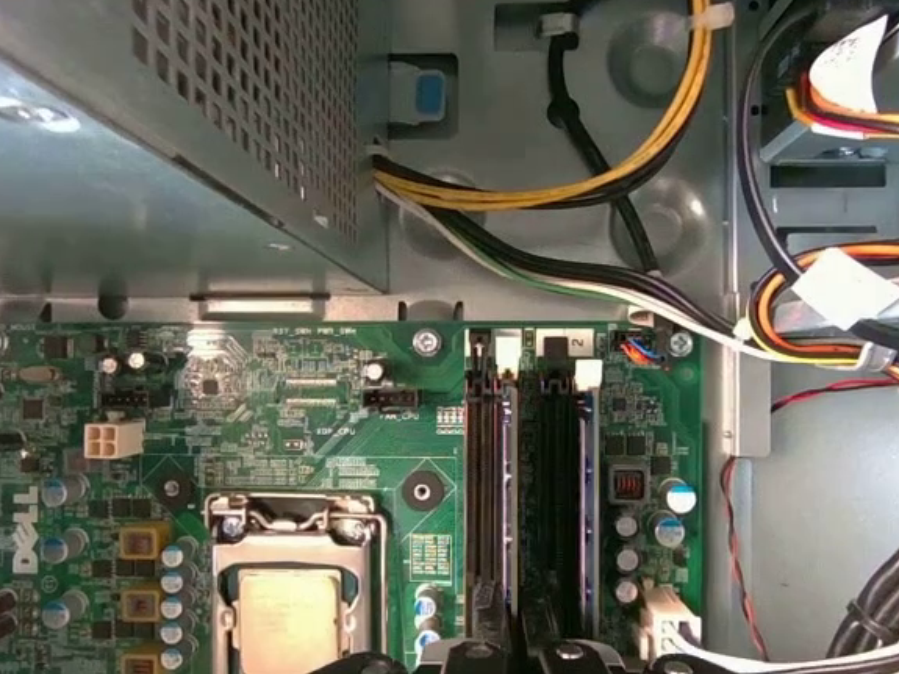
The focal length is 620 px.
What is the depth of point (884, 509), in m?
0.189
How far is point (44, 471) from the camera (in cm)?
18.5
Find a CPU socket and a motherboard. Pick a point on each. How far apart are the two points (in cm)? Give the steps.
CPU socket: pixel (299, 601), depth ≈ 17.6 cm
Motherboard: pixel (222, 507), depth ≈ 17.9 cm
Gap in the image plane ≈ 3.5 cm
Depth gap = 17.9 − 17.6 = 0.3 cm
Distance = √(gap in the image plane² + depth gap²) = √(3.5² + 0.3²) = 3.5 cm
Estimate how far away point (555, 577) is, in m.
0.157
